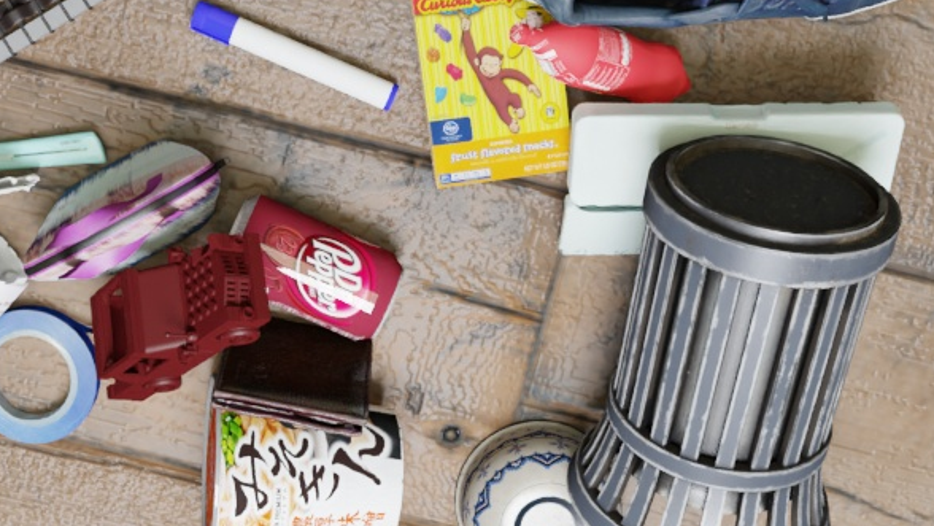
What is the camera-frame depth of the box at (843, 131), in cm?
91.9
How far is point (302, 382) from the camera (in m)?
0.93
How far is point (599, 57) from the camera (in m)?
0.89
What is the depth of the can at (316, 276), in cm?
95.9
